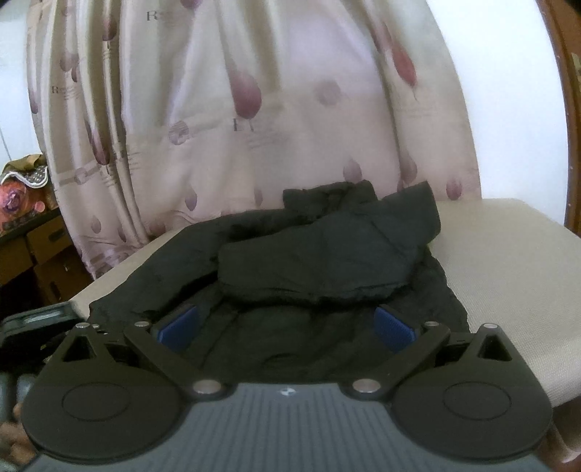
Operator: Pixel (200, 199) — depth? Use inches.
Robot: 29.7 in.
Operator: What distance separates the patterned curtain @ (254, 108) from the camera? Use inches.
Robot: 22.4 in.
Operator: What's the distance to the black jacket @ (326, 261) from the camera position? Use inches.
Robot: 12.6 in.
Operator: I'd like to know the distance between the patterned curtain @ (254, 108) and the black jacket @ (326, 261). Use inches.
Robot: 17.2 in.
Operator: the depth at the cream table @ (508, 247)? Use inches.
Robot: 14.3 in.
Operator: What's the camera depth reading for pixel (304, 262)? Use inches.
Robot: 12.8 in.
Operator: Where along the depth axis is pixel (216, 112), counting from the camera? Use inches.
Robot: 25.3 in.
